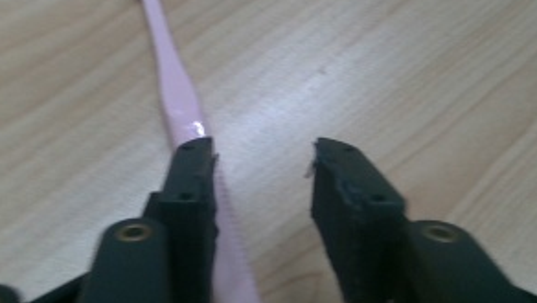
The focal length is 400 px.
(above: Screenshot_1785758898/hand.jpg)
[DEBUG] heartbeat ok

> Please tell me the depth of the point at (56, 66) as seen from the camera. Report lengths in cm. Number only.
13.6
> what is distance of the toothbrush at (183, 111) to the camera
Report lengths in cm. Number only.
13.7
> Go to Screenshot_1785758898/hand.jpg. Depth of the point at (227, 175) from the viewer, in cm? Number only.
13.1
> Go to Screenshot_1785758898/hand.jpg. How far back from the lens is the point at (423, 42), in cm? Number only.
16.6
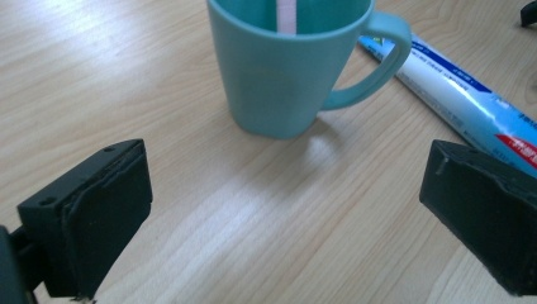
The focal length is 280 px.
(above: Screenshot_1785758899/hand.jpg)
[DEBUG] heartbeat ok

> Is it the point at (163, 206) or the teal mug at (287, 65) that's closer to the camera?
teal mug at (287, 65)
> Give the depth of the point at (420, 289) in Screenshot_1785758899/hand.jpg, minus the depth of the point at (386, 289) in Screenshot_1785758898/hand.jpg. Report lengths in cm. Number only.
9.1
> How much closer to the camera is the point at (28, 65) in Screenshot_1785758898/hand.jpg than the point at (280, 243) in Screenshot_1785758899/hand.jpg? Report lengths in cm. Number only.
4.2
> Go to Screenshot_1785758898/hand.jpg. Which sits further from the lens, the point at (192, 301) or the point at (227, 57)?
point at (227, 57)
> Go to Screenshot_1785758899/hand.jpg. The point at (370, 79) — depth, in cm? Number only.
18.0
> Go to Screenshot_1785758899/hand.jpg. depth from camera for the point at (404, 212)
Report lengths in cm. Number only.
19.2
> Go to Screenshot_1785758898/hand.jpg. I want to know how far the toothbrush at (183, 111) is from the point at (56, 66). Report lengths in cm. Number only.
4.7
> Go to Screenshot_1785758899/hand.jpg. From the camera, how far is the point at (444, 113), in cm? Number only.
22.3
